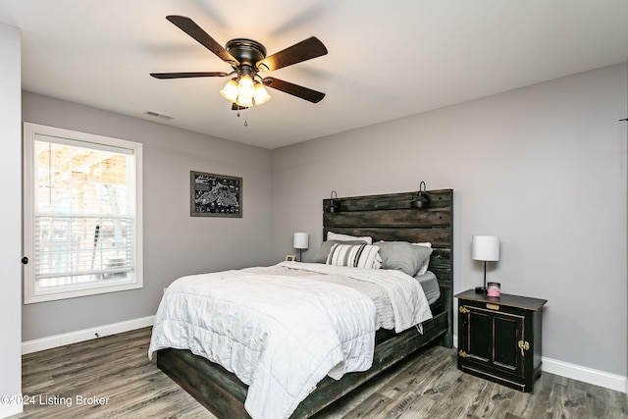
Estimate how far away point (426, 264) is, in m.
3.493
